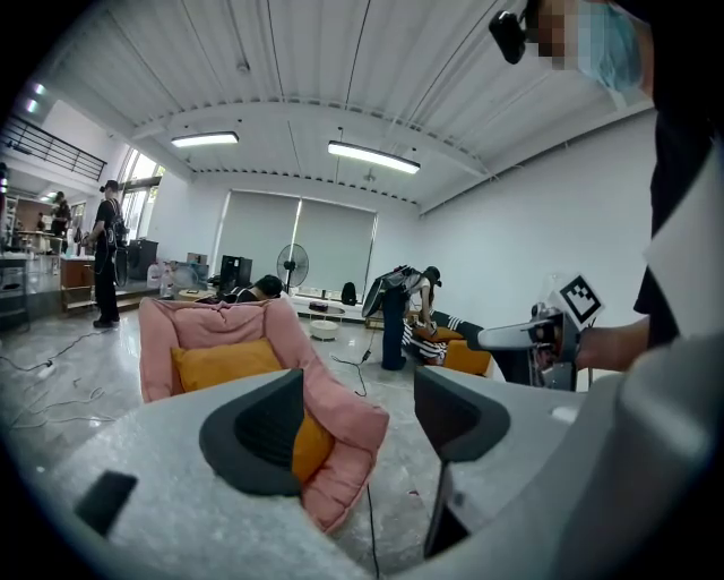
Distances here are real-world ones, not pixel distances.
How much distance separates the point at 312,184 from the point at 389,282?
119.98 inches

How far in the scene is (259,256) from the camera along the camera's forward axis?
3.411 metres

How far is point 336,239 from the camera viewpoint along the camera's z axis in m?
3.741

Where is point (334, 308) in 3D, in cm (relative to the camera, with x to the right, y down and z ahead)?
(-43.5, 40.0, 275.4)

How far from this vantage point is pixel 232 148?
83.08 inches

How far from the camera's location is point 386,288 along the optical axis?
169.2cm

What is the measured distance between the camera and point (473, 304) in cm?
220.0

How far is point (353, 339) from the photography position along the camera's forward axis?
9.098ft

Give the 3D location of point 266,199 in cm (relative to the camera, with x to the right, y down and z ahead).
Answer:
(-212.6, -190.1, 333.4)

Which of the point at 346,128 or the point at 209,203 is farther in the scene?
the point at 209,203

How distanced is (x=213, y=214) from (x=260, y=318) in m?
4.048

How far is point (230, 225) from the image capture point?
319.7 centimetres

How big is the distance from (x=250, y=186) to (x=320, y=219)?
178.5 centimetres

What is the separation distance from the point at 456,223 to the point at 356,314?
272.1 centimetres

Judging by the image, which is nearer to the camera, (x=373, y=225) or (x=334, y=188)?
(x=334, y=188)

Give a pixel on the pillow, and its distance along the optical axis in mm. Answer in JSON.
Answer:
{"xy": [225, 363], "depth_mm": 420}

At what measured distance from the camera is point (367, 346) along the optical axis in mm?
2563

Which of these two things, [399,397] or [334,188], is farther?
[334,188]
